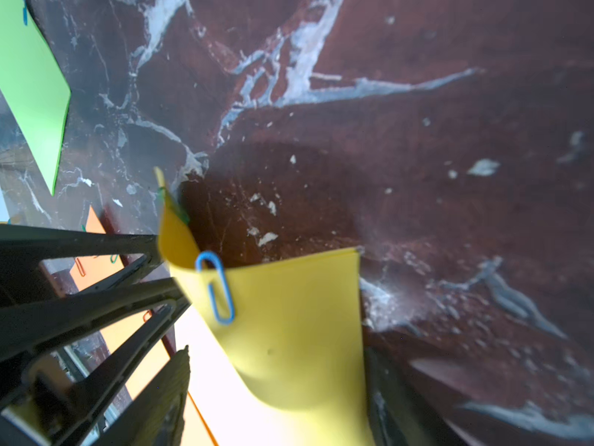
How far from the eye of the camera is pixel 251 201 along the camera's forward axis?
0.111m

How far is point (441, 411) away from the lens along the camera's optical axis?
9.1 cm

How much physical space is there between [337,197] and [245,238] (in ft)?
0.166

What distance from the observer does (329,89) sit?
3.26 inches

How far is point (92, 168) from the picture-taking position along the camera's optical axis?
0.190 metres

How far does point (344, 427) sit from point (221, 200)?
103 millimetres

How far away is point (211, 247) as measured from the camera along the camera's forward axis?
0.439 feet

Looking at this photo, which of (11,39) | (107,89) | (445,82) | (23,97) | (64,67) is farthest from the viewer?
(23,97)

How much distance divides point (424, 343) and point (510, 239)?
4.0 cm

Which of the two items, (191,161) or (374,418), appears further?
(191,161)

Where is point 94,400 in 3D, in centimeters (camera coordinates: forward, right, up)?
(10.0, -8.7, -7.1)

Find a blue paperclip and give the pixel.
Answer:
[216, 289]

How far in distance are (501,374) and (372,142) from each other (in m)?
0.074

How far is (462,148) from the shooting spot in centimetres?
7.0

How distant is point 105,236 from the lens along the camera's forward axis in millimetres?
126

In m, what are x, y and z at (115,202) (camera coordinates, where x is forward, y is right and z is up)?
(0.182, -0.141, 0.015)

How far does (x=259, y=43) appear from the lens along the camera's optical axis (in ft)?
0.299

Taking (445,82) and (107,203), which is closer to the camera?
(445,82)
